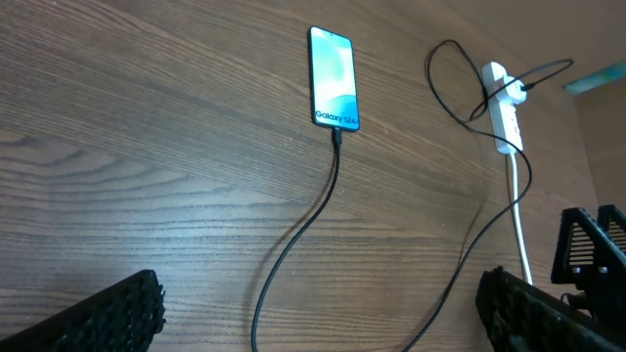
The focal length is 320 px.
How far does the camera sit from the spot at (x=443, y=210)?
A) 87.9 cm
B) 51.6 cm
B
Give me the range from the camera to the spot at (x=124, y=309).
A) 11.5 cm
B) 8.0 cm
B
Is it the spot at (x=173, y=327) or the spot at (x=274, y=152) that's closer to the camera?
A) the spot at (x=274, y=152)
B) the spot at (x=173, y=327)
B
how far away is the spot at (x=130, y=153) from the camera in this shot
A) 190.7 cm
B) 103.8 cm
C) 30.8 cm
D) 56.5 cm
C
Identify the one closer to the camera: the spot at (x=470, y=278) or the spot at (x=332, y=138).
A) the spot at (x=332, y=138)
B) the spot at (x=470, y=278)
A
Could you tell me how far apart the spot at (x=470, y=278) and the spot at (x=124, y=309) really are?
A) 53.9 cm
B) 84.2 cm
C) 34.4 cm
A
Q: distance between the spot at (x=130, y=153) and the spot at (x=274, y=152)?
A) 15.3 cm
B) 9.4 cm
A
